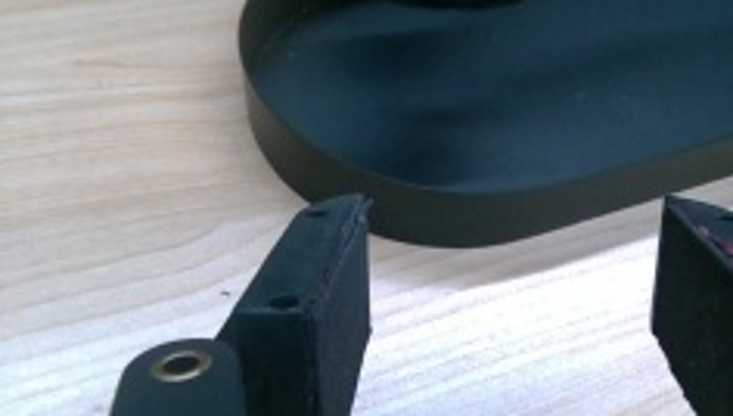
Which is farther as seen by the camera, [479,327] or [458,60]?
[458,60]

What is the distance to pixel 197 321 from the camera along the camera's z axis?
207 millimetres

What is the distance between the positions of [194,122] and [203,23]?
0.197ft

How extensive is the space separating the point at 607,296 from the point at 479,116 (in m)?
0.090

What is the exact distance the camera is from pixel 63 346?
201 millimetres

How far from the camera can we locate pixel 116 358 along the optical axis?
200 millimetres

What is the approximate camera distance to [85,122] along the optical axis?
256mm

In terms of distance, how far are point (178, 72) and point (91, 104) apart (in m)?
0.034

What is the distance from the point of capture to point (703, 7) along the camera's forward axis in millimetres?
325

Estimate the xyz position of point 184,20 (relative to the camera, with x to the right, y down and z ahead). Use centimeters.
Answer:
(-7.5, -7.9, 29.6)

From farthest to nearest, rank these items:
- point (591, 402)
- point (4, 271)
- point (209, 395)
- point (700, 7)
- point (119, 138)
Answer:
1. point (700, 7)
2. point (119, 138)
3. point (4, 271)
4. point (591, 402)
5. point (209, 395)

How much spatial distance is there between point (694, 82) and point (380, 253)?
6.78 inches

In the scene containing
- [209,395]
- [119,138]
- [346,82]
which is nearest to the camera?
[209,395]

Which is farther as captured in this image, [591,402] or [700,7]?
[700,7]

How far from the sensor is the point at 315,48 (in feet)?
0.942

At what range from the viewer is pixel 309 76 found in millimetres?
276

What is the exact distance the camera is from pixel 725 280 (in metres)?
0.077

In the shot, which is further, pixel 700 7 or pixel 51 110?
pixel 700 7

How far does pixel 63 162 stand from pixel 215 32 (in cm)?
8.6

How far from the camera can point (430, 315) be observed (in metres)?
0.211

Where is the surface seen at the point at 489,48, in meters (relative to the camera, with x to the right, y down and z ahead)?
(0.055, -0.071, 0.294)

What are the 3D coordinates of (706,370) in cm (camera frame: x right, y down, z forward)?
(4.4, 2.1, 8.2)

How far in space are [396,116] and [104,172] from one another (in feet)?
0.347
